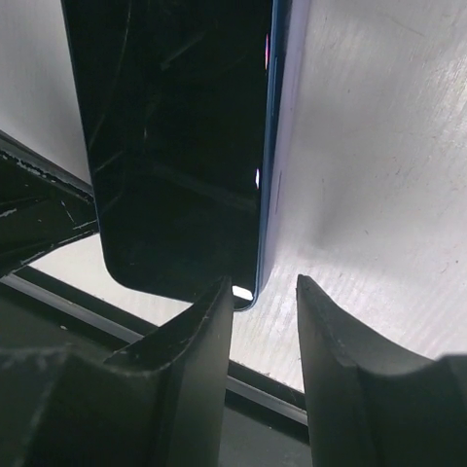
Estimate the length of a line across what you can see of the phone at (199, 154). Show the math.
Real span ≈ 7.5 cm
Edges: (88, 154), (283, 154)
Span in pixels = 283 - 88 = 195 px
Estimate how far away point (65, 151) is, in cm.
16.9
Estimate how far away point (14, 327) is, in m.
0.24
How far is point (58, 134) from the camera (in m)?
0.17
